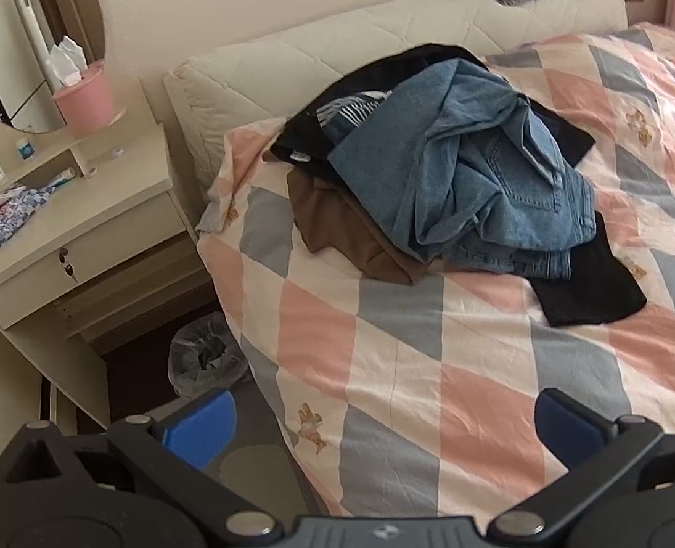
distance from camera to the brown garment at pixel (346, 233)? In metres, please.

0.716

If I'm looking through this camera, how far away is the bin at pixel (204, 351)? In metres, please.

1.358

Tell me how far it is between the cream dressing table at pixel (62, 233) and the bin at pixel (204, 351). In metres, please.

0.647

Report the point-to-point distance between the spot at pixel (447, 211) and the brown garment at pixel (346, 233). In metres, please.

0.167

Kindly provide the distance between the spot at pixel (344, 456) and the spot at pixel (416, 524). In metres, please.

0.498

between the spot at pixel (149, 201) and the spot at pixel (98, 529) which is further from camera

spot at pixel (149, 201)

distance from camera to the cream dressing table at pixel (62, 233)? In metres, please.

0.807

